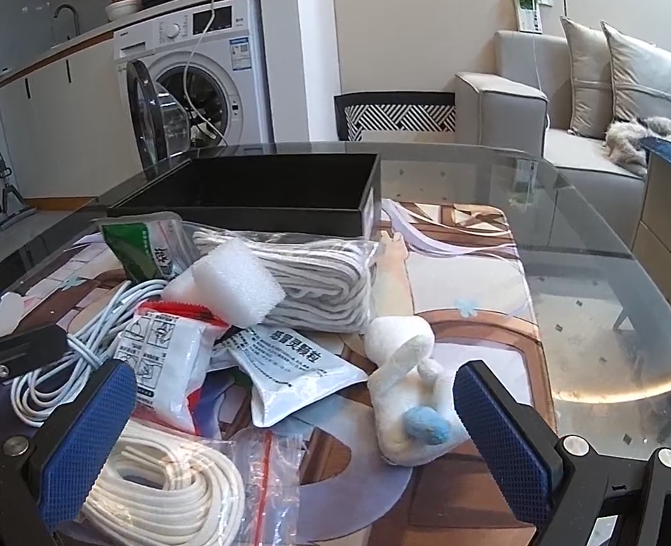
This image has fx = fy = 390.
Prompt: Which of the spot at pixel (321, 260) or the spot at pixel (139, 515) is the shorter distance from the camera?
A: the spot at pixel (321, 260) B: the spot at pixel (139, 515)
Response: B

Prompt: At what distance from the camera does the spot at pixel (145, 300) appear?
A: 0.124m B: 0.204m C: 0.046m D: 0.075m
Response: B

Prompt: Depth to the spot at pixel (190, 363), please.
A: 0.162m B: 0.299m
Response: A

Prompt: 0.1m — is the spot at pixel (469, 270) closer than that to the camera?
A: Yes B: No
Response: B

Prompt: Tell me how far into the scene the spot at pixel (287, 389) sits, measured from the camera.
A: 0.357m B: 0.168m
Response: B

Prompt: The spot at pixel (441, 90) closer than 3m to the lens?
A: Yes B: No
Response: A

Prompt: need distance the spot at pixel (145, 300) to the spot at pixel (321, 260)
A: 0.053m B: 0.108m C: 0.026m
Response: B

